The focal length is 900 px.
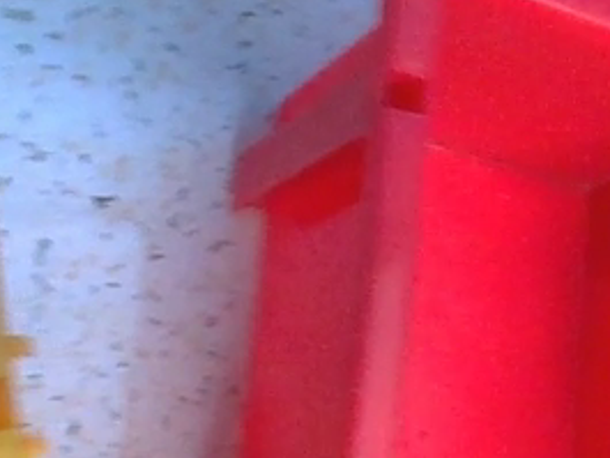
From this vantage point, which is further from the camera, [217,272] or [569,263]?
[569,263]

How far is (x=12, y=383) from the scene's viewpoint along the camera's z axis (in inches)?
4.82

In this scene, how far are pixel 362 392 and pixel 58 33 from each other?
0.122 meters

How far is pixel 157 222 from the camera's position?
0.214 metres

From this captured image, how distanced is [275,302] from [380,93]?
0.071 meters

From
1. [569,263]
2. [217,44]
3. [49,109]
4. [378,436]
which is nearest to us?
[378,436]

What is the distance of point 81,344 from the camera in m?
0.202

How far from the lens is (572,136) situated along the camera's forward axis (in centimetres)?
23.1

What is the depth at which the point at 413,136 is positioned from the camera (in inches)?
6.03

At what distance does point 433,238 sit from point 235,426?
7.4 cm

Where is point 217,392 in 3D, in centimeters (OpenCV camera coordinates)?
(-2.1, 3.9, 21.3)

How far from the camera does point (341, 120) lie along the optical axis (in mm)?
168

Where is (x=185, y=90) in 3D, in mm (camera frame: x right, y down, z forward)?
(-29, -34, 223)

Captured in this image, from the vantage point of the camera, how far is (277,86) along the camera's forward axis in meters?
0.234

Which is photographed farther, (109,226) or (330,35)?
(330,35)

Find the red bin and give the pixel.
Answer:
[318,376]

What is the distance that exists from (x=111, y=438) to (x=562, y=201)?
0.475 ft

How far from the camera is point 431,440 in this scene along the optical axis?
23.1 cm
